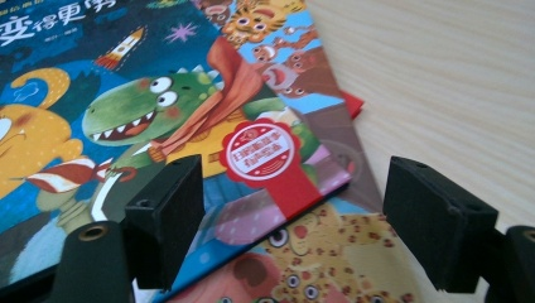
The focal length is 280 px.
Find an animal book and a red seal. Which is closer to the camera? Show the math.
Animal book: at (133, 92), depth ≈ 15.6 cm
Red seal: at (260, 160), depth ≈ 12.8 cm
Depths: 12.8 < 15.6
Answer: red seal
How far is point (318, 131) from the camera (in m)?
0.139
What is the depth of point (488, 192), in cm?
14.3
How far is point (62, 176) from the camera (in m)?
0.117
